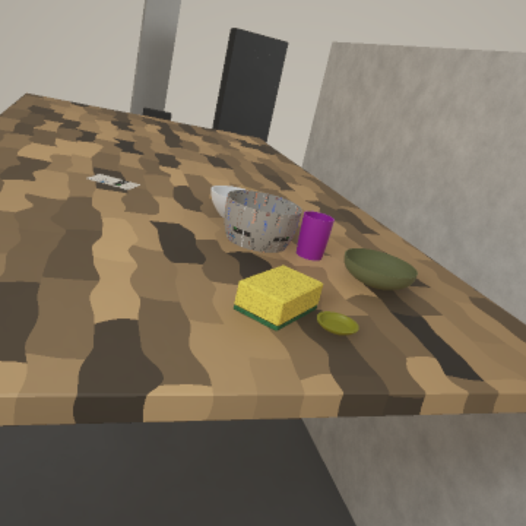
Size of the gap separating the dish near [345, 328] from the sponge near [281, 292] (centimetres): 1.4
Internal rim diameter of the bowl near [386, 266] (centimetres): 11.3
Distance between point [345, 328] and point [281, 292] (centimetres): 9.7
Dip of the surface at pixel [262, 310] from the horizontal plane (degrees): 89
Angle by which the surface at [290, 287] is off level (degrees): 0
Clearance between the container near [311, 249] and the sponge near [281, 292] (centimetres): 15.5
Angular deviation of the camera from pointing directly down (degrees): 70
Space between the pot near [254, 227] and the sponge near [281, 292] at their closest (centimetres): 13.0
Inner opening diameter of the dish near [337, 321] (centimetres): 4.5
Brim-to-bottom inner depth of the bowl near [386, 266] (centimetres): 3.1
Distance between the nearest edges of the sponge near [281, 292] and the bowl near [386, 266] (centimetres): 12.1
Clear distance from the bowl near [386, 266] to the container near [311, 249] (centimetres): 3.8
